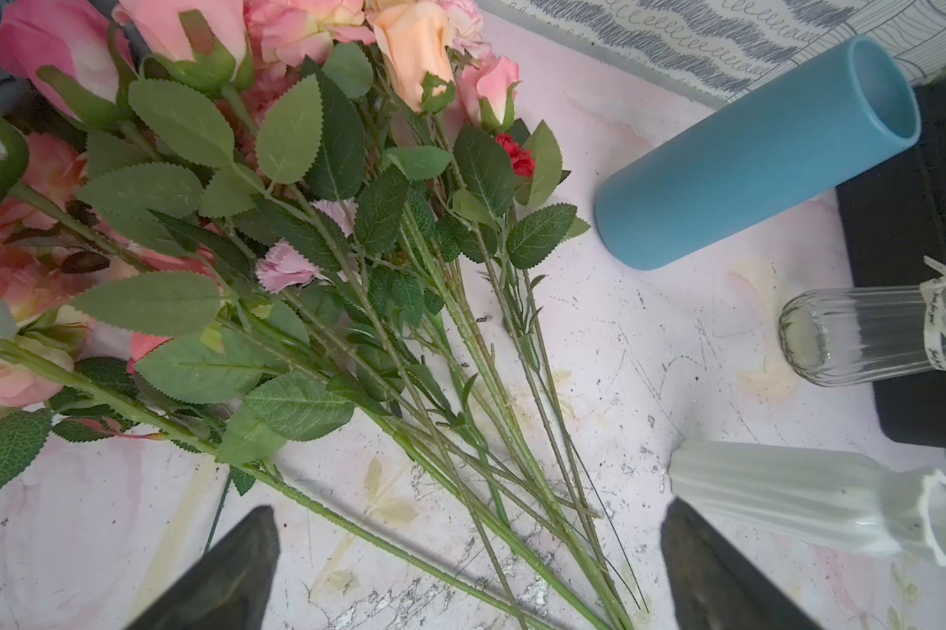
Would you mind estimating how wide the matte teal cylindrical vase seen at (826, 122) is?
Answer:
From the image, the width of the matte teal cylindrical vase seen at (826, 122) is estimated at 8.1cm.
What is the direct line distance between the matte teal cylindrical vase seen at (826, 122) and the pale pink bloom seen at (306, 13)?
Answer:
Between the matte teal cylindrical vase seen at (826, 122) and the pale pink bloom seen at (306, 13), the distance is 29.9cm.
